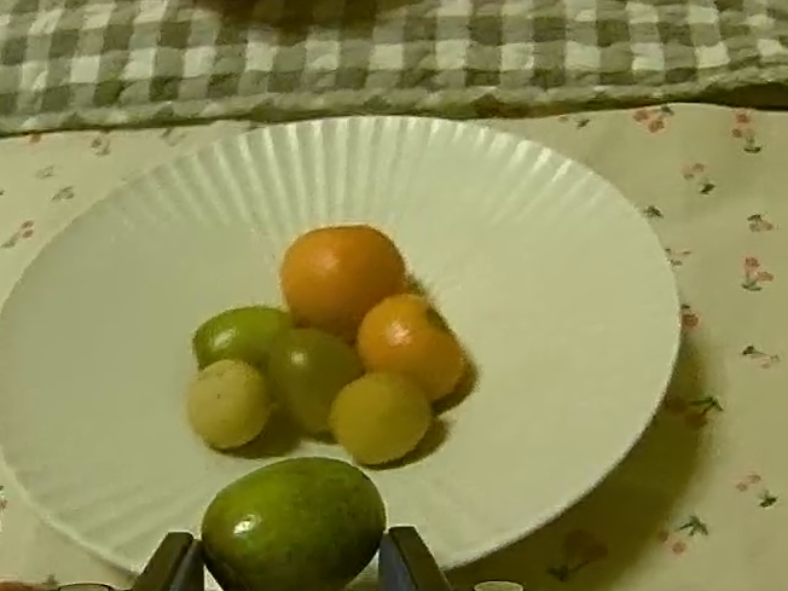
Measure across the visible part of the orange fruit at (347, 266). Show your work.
Real size: about 3.9 cm
Edges: (294, 317), (383, 233)
Size in pixels = sqrt((383 - 294)^2 + (317 - 233)^2) = 122 px
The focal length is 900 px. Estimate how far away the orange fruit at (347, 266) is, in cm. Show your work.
Depth = focal length * real size / size in pixels = 900 * 3.9 / 122 = 28.8 cm
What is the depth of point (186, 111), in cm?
42.3
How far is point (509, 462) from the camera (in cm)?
22.8
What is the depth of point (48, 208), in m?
0.397
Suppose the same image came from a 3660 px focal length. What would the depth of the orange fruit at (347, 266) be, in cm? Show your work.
Depth = focal length * real size / size in pixels = 3660 * 3.9 / 122 = 117.0 cm
